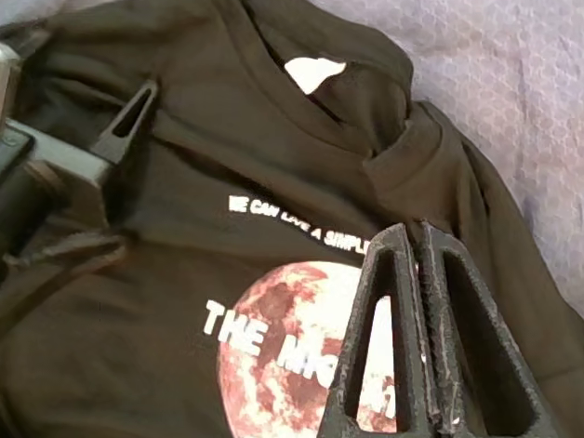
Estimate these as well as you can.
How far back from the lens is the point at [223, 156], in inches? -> 13.4
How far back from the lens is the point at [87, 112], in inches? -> 14.9
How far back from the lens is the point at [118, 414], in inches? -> 14.4
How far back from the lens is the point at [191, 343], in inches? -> 14.0
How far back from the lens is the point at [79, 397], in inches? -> 14.7
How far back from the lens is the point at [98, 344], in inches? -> 14.8
